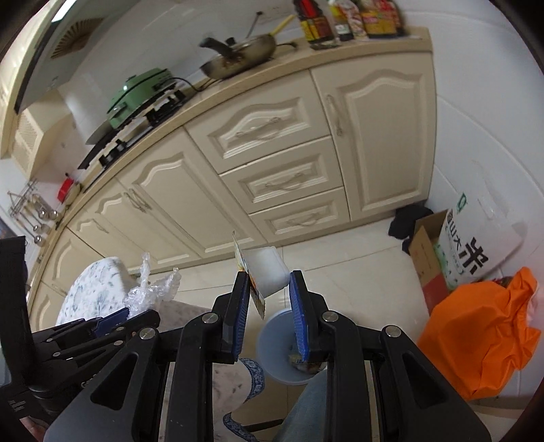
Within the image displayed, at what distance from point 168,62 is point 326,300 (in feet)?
4.635

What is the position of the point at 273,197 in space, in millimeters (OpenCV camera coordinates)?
(22, -100, 790)

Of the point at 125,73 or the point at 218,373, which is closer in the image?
the point at 218,373

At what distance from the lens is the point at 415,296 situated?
653 millimetres

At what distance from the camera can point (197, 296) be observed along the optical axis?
3.642 ft

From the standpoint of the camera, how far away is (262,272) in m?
0.131

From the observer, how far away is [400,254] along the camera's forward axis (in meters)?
0.786

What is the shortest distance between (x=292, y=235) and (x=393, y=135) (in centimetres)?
61.6

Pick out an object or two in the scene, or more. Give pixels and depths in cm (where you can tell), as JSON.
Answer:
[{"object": "pale blue bin", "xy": [279, 343], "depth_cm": 65.3}, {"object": "peeled printed lid", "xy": [254, 288], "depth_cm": 11.6}, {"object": "cardboard box", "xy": [425, 252], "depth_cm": 58.5}, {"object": "rice sack", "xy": [469, 252]}, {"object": "orange bag", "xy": [483, 333]}]

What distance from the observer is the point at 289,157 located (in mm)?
654

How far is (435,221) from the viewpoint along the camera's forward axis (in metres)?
0.594

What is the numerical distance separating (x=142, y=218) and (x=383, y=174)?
3.492ft

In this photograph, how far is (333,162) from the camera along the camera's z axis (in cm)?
66.4

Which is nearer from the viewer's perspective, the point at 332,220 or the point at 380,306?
the point at 380,306

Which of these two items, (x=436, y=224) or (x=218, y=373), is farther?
(x=436, y=224)

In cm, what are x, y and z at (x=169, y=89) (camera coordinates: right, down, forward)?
(-41.1, -56.1, 68.4)

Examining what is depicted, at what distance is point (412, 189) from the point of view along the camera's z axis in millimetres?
736

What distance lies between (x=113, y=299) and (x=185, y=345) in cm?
31.1
